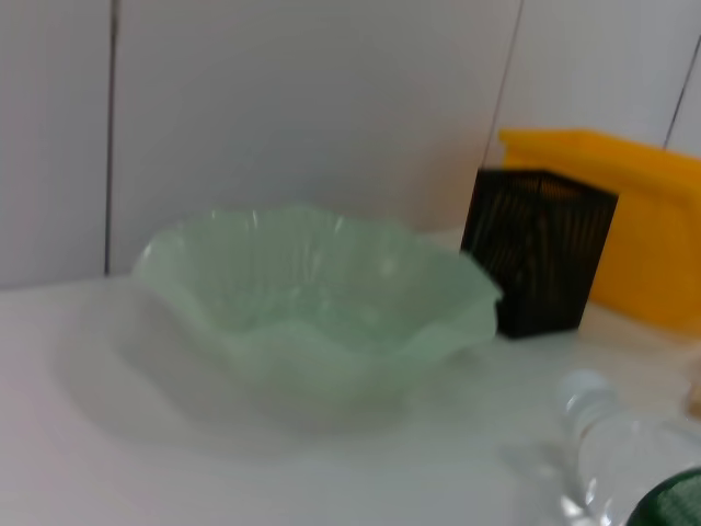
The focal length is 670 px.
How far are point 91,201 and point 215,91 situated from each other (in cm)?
11.5

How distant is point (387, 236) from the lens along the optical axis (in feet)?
1.613

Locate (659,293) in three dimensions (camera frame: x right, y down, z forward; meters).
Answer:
(0.244, 0.021, 0.520)

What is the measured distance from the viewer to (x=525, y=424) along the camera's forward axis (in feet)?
1.228

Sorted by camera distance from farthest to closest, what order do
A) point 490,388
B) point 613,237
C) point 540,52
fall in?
1. point 540,52
2. point 613,237
3. point 490,388

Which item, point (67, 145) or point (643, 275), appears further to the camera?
point (643, 275)

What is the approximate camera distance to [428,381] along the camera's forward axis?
403 mm

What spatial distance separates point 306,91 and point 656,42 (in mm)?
546

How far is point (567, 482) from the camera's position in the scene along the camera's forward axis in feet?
1.091

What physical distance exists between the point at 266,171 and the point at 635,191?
0.942 ft

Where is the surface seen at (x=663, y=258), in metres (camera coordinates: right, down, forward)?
(0.243, -0.006, 0.512)

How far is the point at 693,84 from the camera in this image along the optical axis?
0.915m

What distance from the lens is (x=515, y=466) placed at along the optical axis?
1.111 ft

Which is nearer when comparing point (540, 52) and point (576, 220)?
point (576, 220)

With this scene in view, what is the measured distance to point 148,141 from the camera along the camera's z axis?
1.505 ft

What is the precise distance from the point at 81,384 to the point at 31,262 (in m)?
0.128

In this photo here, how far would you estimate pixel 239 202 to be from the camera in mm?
524

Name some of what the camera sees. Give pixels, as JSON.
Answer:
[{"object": "plate", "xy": [329, 330]}]
